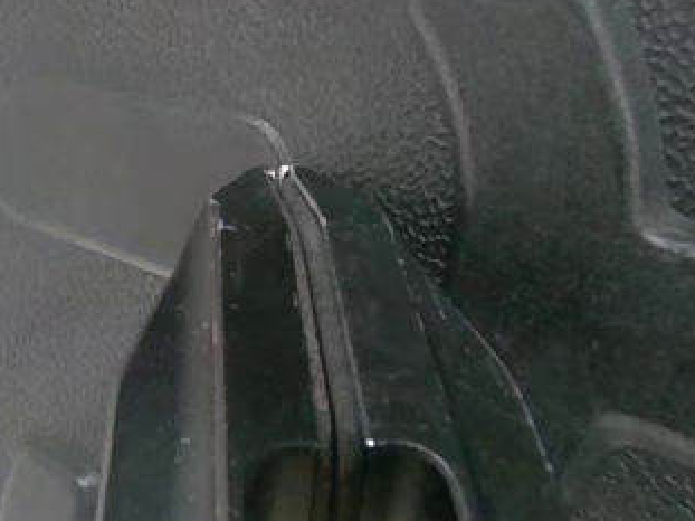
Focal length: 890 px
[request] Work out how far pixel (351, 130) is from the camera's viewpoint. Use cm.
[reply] about 10.3 cm
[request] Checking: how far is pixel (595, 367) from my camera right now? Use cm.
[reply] about 8.9 cm
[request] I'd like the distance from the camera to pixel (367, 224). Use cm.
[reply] about 8.8 cm
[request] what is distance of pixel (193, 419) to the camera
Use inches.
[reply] about 2.4 in
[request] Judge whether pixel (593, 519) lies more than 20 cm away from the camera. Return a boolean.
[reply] false
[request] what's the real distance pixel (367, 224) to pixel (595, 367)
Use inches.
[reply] about 1.0 in
